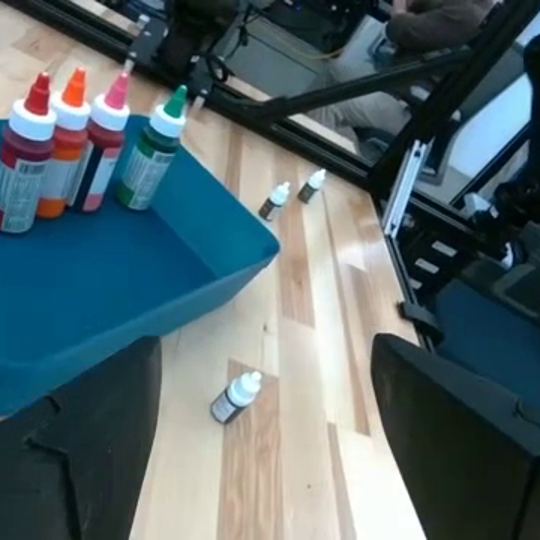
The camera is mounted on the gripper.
### If air were blown at the small green-labelled bottle at (158, 143) from the outside inward toward the photo's middle, which way would the small green-labelled bottle at (158, 143) be pushed, right or left?
right

### Which side of the image has the small green-labelled bottle at (158, 143) in it, left or right?
left

